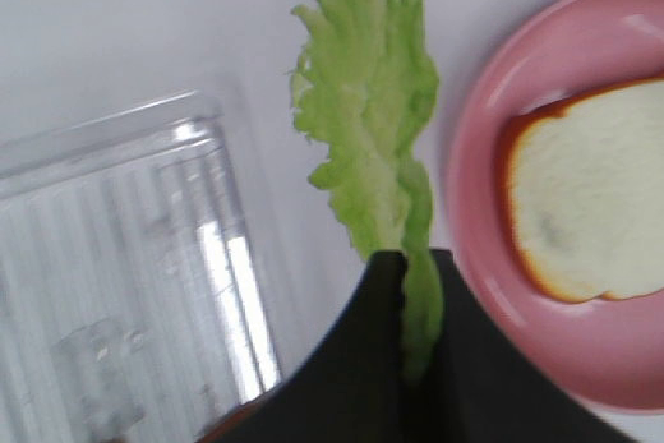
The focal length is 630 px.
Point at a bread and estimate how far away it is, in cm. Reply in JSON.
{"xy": [628, 190], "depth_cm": 30.4}
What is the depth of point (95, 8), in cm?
29.8
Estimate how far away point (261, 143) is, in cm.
30.9
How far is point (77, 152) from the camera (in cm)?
29.6
